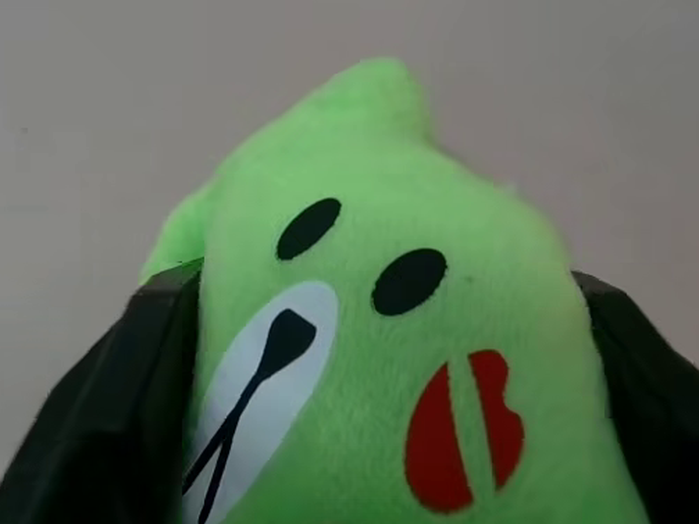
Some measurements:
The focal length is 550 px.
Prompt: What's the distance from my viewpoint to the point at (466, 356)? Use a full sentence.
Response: Seen from the camera, the point at (466, 356) lies at a depth of 6.6 cm.

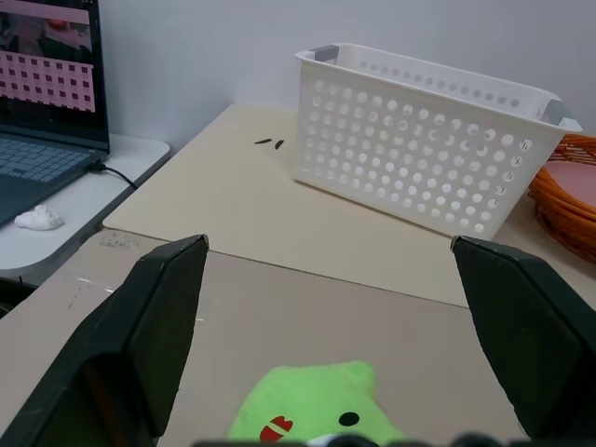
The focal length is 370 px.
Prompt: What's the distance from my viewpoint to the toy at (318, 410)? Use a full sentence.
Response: Seen from the camera, the toy at (318, 410) lies at a depth of 18.4 cm.

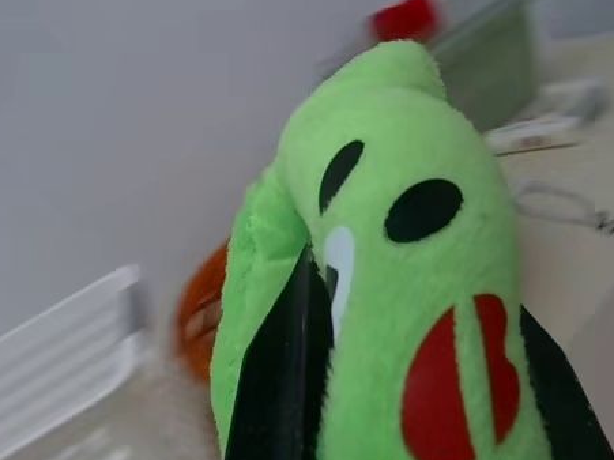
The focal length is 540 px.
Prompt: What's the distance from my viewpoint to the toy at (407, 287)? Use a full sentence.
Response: Seen from the camera, the toy at (407, 287) lies at a depth of 5.8 cm.

